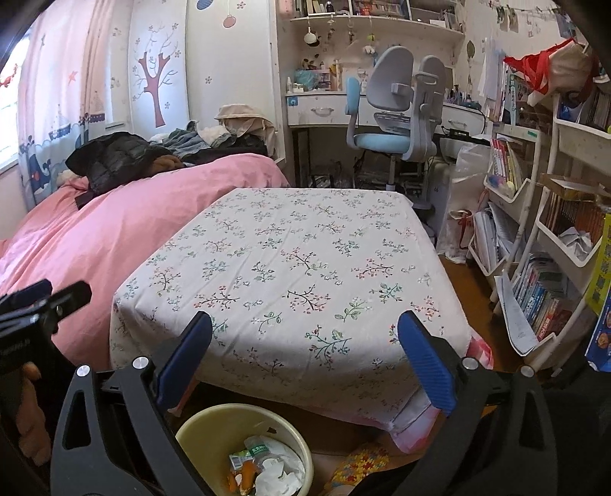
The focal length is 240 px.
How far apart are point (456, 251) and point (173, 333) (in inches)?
48.84

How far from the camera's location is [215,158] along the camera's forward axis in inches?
39.41

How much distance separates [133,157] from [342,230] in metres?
1.017

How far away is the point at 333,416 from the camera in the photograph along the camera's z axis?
278mm

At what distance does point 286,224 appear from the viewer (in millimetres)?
467

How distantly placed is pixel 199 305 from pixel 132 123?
1.980 m

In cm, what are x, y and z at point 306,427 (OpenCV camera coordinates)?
(0.6, 41.6, 42.7)

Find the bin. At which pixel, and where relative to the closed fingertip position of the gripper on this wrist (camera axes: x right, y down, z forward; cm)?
(199, 427), offset (-17.6, 26.4, 14.8)

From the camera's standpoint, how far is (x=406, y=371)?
0.671 feet

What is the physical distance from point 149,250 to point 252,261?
0.243 meters

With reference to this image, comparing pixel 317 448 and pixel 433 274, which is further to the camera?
pixel 317 448

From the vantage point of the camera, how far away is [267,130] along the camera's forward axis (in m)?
1.174

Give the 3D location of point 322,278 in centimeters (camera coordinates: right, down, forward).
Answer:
(2.5, 4.1, 31.5)

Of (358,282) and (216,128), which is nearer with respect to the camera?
(358,282)

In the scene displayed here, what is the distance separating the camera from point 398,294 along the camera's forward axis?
0.271 meters

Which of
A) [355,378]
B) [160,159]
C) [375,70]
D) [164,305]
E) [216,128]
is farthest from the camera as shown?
[216,128]

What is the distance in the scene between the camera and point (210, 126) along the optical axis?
49.31 inches

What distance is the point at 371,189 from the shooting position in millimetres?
1542
